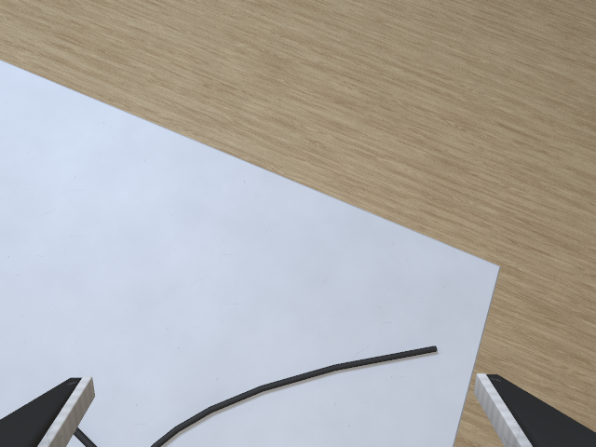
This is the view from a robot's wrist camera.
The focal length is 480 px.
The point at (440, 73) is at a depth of 1.67 m.
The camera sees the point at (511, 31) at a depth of 1.77 m.
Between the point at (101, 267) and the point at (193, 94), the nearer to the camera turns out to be the point at (101, 267).
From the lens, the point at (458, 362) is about 0.42 m away.
